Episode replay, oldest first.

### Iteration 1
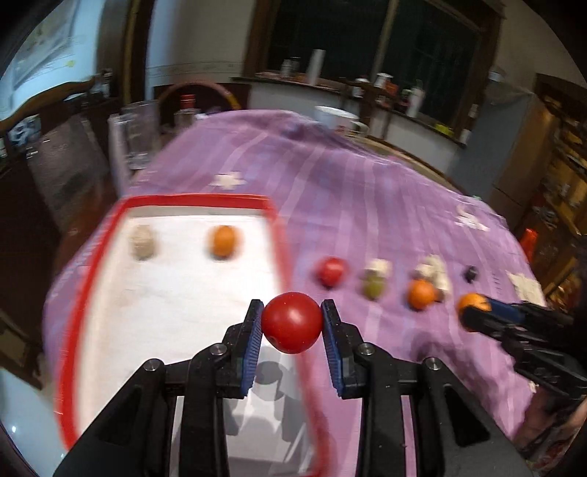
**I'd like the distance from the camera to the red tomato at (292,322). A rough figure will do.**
Relative to the camera, the red tomato at (292,322) sits at a depth of 4 in.

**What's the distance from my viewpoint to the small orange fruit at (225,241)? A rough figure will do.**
The z-distance from the camera to the small orange fruit at (225,241) is 9 in.


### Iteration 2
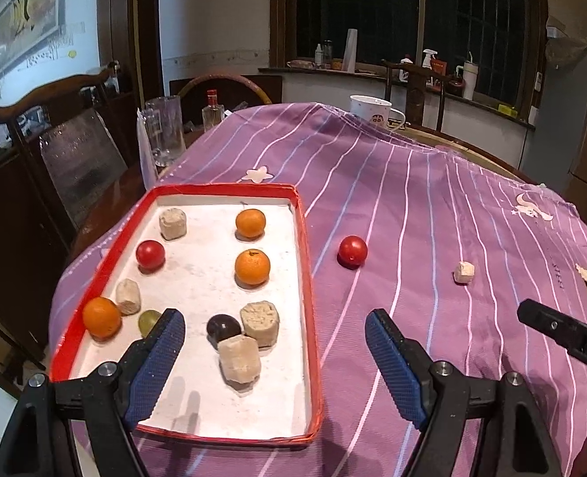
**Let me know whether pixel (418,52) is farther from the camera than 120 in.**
No

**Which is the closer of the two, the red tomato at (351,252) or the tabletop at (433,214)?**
For the red tomato at (351,252) versus the tabletop at (433,214), closer to the camera is the red tomato.

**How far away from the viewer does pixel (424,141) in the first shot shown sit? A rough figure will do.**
The distance between the lens and pixel (424,141) in the first shot shown is 57 in.

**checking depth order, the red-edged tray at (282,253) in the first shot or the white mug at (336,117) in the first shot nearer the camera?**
Comparing the red-edged tray at (282,253) in the first shot and the white mug at (336,117) in the first shot, the smaller distance from the camera belongs to the red-edged tray.

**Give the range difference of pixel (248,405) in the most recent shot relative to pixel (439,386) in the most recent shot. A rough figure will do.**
Compared with pixel (439,386) in the most recent shot, pixel (248,405) in the most recent shot is farther from the lens by 4 in.

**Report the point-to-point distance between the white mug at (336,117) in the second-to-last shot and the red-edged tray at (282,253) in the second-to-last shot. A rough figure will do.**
Measured point to point, the white mug at (336,117) in the second-to-last shot and the red-edged tray at (282,253) in the second-to-last shot are 17 in apart.

